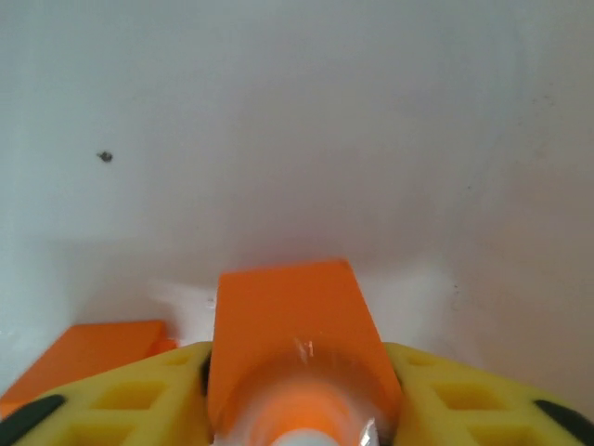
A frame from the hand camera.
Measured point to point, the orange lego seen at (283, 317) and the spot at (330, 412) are 0.022 metres apart.
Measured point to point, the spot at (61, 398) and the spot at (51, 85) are 0.074 metres apart.
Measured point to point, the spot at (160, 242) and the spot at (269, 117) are 0.047 metres apart.
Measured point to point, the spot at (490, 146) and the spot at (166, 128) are 0.086 metres apart.
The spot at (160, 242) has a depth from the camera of 0.104 metres.
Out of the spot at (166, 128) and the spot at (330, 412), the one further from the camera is the spot at (166, 128).
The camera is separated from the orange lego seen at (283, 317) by 0.082 metres.
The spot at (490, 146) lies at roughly 0.097 metres from the camera.
